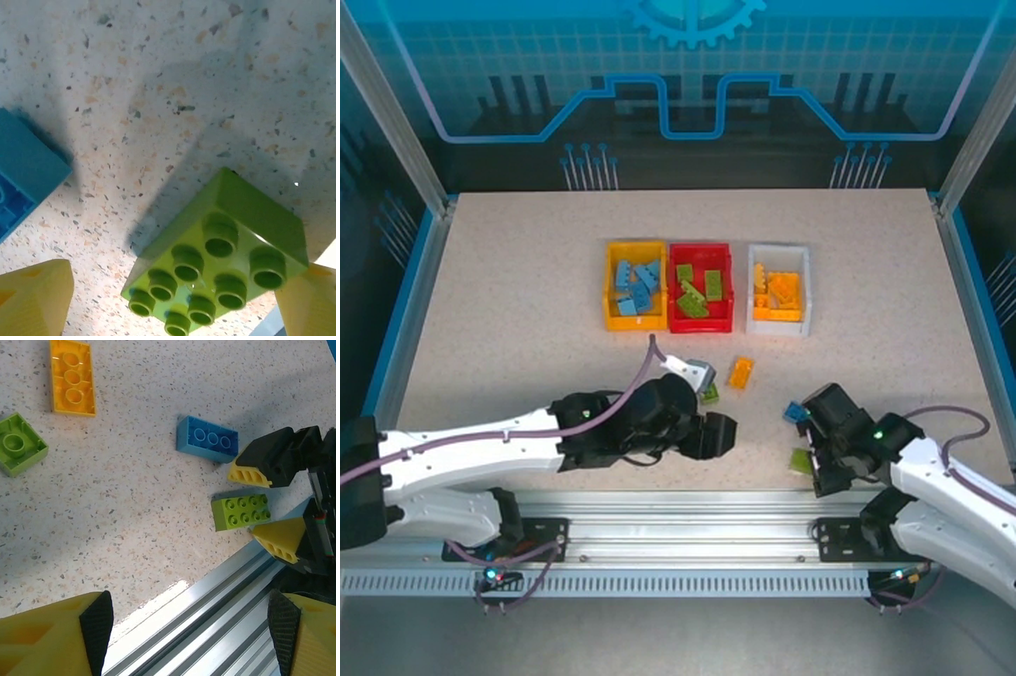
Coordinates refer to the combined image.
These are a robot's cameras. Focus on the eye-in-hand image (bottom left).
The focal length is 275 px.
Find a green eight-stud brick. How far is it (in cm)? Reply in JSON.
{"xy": [241, 510], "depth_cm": 28.6}
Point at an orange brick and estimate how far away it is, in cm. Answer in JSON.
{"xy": [72, 383], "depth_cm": 21.9}
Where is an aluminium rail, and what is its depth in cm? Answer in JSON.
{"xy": [244, 598], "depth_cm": 29.5}
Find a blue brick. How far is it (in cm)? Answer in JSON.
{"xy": [206, 439], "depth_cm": 27.8}
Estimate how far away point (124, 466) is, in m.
0.251
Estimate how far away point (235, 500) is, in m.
0.286
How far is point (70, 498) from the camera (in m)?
0.222
